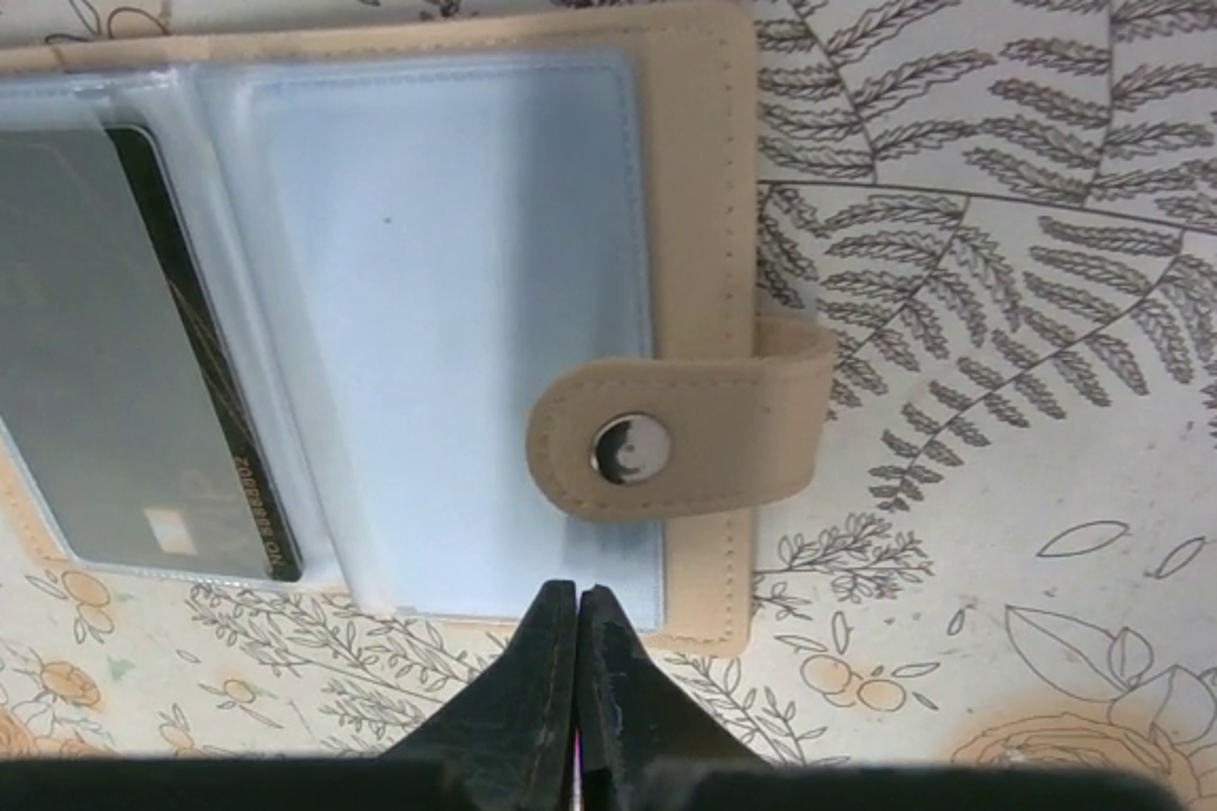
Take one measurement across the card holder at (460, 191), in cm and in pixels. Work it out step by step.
Physical size ≈ 9.6 cm
Edges: (286, 32), (322, 588)
Size in pixels = sqrt((322 - 286)^2 + (588 - 32)^2) = 557 px
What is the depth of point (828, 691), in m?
0.167
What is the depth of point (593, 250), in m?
0.122
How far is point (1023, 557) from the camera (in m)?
0.140
